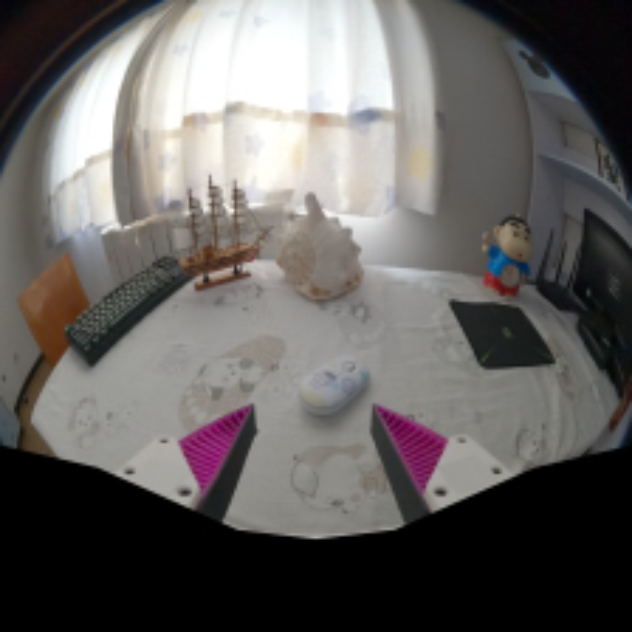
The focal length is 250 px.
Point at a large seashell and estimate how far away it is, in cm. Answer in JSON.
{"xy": [320, 260], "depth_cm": 45.7}
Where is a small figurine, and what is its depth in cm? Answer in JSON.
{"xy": [506, 258], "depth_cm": 48.1}
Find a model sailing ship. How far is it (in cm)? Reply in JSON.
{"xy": [221, 244], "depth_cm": 49.0}
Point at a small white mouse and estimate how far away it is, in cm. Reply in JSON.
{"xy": [337, 385], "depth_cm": 28.4}
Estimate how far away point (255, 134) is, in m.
0.575
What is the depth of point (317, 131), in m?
0.543
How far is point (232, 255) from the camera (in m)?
0.495
